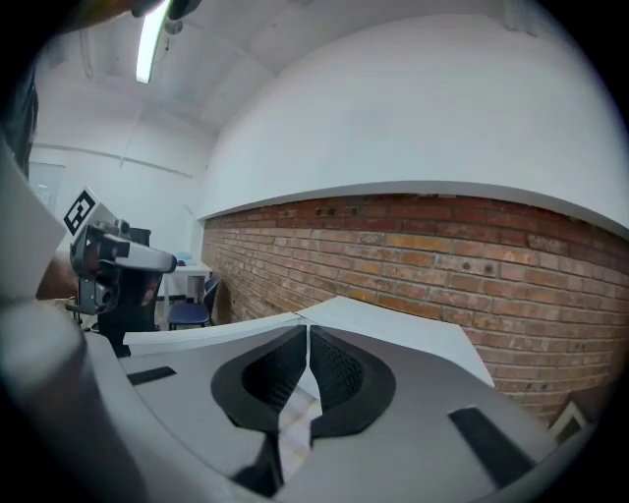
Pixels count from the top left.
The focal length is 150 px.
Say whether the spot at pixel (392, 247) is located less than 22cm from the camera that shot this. no
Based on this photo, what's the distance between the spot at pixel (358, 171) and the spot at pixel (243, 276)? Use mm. roughly 1120mm
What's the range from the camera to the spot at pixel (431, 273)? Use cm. roughly 43.5cm
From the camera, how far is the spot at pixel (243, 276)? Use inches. roughly 45.6in
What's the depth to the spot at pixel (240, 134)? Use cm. roughly 128.3cm
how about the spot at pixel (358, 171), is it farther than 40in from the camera no
